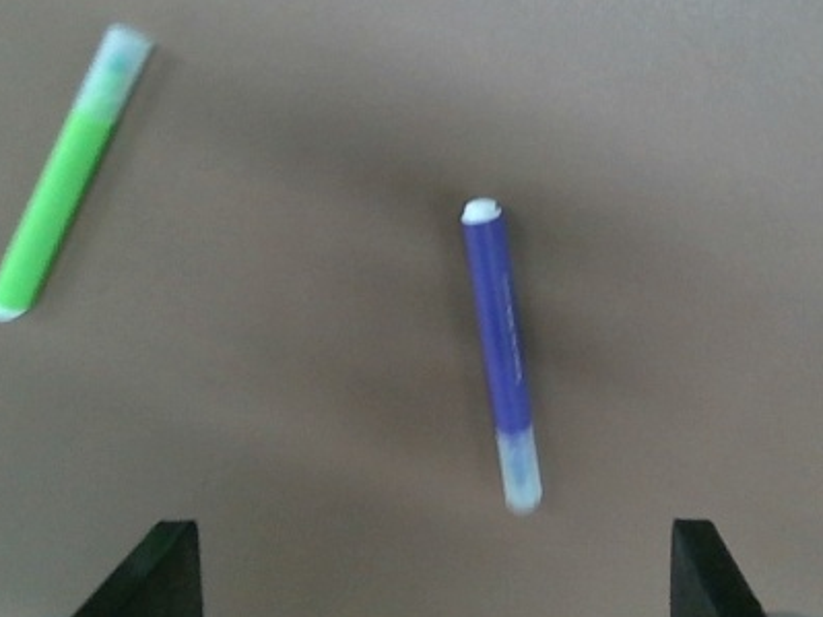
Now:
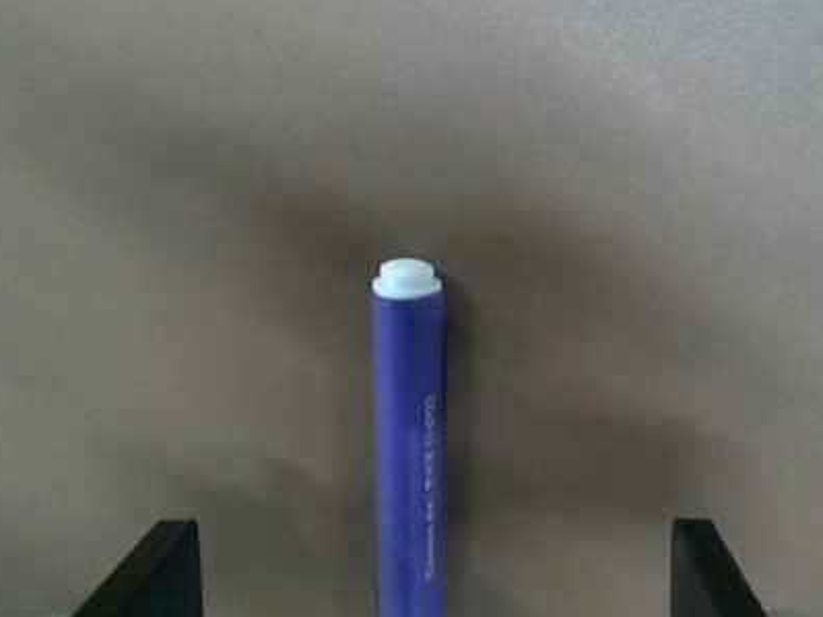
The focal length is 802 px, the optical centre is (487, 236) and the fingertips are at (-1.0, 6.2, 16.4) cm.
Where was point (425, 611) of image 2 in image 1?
[520, 400]
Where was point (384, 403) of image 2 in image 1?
[479, 290]
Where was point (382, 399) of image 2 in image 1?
[478, 287]
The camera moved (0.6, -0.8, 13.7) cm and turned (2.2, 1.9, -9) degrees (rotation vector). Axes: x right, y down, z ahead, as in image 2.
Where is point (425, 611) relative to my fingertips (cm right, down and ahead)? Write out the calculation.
Match in image 1: (520, 400)
Lens distortion: small
Corrected for the turn = (520, 400) rotated by (-2.2, -1.9, 9) degrees = (465, 433)
Disparity in y = 433 - 611 = -178 px
Pixels from centre = 433 - 236 = 197 px
Depth = (focal length · move down - pixels from centre · move ahead) / disparity = (802 · (-0.8) - 197 · 13.7) / (-178) = (-641.6 - 2698.9) / (-178) = -3340.5 / (-178) = 18.8 cm
Right of the camera = (x - centre x) · depth / focal length = (425 - 487) · 18.8 / 802 = -1.5 cm
Down from the camera = (y - centre y) · depth / focal length = (611 - 236) · 18.8 / 802 = 8.8 cm
From the fingertips = (right, down, depth) - fingertips = (-1.5, 8.8, 18.8) - (-1.0, 6.2, 16.4) = (-0.5, 2.6, 2.4) cm
Between the fingers? no
